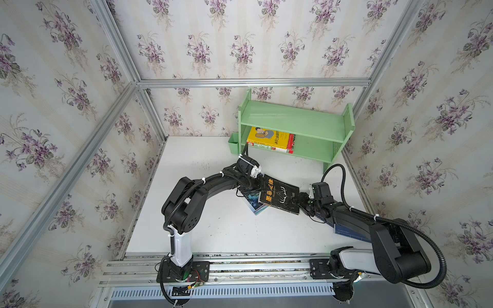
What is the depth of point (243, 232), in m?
0.847
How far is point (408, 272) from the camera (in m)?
0.418
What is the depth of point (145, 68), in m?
0.971
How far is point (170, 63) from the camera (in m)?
0.956
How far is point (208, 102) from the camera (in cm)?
111.5
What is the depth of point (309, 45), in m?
0.896
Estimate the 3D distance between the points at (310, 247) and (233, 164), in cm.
50.2
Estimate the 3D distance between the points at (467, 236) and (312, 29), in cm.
94.5
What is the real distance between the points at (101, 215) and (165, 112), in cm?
65.7
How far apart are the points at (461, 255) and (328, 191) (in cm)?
43.4
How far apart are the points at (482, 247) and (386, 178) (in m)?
0.400
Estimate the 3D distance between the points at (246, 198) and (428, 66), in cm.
91.8
